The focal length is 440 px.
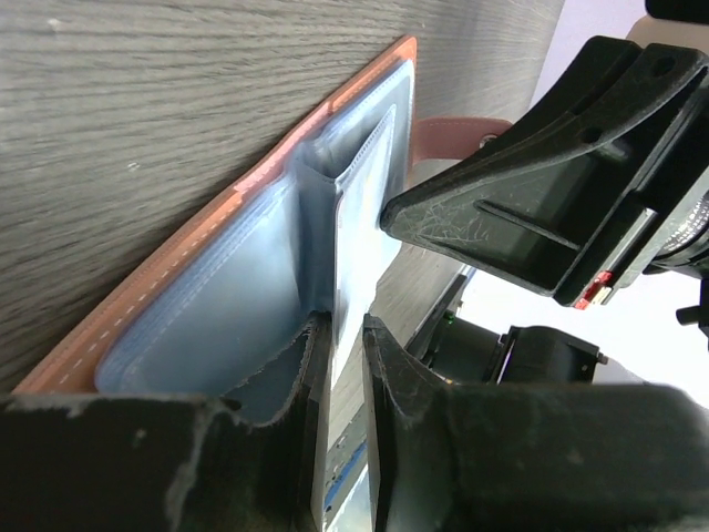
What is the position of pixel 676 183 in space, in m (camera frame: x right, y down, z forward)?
(0.123, -0.033, 0.165)

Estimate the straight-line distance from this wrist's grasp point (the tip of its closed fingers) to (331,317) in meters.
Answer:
0.008

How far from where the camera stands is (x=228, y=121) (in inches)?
3.62

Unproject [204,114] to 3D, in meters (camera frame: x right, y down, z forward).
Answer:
(-0.030, -0.030, 0.085)

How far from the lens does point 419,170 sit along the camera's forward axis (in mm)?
225

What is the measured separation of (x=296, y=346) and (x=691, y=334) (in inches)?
27.77

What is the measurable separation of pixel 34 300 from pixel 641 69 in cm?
19.5

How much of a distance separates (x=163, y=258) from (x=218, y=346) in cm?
3.1

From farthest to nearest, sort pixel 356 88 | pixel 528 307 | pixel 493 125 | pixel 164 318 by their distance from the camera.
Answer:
pixel 528 307
pixel 493 125
pixel 356 88
pixel 164 318

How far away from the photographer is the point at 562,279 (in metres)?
0.181

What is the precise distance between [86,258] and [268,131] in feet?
0.168

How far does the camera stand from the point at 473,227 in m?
0.175

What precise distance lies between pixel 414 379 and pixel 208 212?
0.182ft

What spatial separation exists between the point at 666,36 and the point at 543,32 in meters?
0.292

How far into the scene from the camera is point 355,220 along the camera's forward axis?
0.140 metres

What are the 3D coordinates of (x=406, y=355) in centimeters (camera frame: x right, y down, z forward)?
(1.2, 2.0, 10.2)

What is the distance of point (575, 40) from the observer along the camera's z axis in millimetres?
522

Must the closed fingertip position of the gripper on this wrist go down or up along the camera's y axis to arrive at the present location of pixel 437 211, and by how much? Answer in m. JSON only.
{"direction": "up", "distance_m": 0.040}

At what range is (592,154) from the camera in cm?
16.5

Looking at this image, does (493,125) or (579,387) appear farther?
(493,125)

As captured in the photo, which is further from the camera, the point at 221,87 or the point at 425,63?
the point at 425,63

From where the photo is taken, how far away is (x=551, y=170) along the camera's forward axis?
16.7 cm

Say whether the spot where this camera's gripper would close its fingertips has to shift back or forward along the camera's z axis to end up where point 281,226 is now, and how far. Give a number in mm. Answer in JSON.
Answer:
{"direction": "back", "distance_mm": 35}

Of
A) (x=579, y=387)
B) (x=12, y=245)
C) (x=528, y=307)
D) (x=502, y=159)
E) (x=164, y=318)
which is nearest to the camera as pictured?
(x=579, y=387)

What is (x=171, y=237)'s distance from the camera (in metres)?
0.088

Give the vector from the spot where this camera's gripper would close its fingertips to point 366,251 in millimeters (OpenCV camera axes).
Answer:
(7, -25, 16)

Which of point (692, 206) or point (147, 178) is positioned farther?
point (692, 206)
